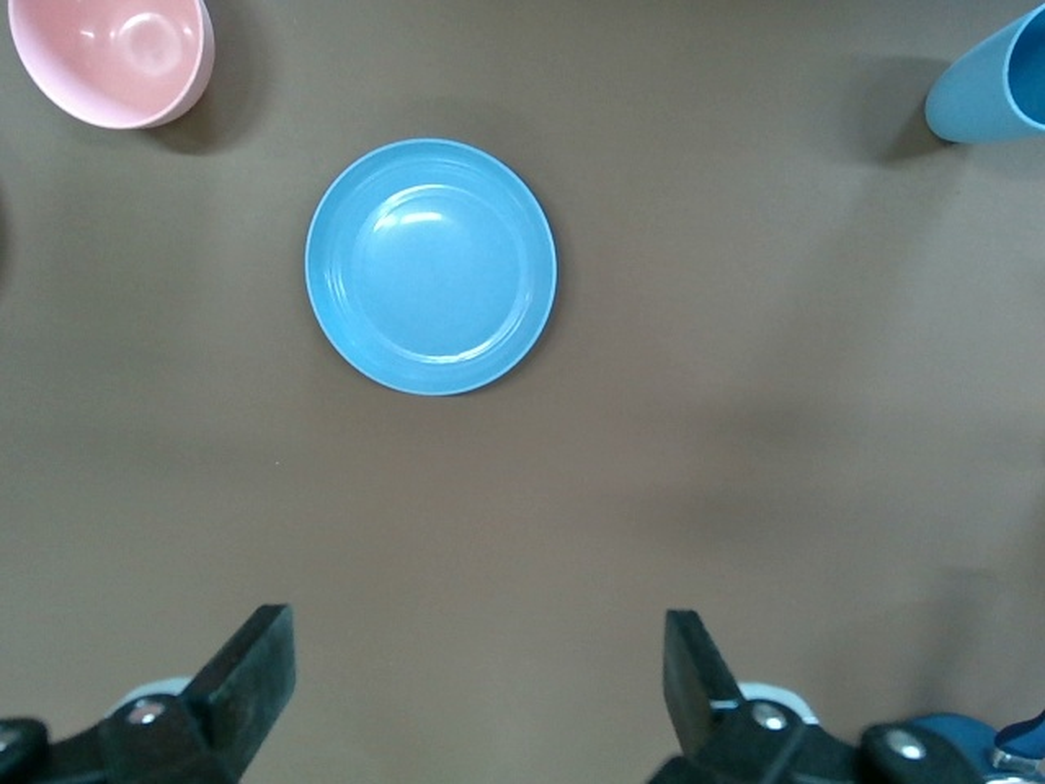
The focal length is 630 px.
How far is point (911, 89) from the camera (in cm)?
48.4
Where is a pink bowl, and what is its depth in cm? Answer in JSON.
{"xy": [124, 64], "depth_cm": 48.6}
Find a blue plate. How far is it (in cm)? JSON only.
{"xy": [430, 252], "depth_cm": 51.4}
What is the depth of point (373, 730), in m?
0.614
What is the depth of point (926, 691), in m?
0.591
